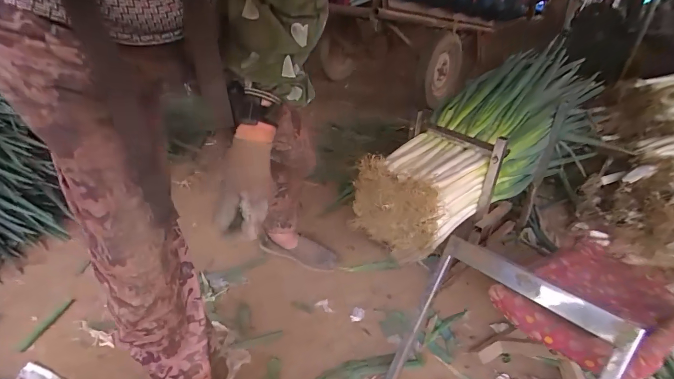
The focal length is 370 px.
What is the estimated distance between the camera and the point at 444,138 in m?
1.120

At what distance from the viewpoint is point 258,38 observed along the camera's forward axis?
0.445 m

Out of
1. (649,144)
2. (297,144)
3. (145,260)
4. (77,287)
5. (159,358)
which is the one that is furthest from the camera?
(649,144)

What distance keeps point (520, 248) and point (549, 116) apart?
0.426 metres

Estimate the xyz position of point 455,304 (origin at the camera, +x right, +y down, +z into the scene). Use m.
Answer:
(0.352, 0.342, 1.103)

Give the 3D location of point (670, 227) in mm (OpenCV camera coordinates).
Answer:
(934, 106, 1044)

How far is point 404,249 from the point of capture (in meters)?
0.986

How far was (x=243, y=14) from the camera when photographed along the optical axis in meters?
0.444

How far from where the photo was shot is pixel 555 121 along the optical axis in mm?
1134

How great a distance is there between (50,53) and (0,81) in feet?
0.251

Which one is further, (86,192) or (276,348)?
(276,348)

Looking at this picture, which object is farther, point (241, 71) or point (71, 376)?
point (71, 376)

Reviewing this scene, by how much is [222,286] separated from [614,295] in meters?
0.957

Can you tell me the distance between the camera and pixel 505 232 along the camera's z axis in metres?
1.294

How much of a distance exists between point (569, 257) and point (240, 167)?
0.784 meters

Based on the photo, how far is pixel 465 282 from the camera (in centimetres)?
112.2

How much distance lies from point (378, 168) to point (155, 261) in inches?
23.08

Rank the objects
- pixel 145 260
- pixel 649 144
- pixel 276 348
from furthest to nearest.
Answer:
1. pixel 649 144
2. pixel 276 348
3. pixel 145 260

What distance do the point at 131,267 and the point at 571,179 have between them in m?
1.342

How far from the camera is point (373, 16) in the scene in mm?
1759

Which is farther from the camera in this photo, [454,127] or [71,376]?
[454,127]

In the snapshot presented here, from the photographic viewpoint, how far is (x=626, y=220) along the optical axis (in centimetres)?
111.7

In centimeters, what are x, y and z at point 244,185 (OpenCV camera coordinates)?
(-11.7, -0.5, 47.1)
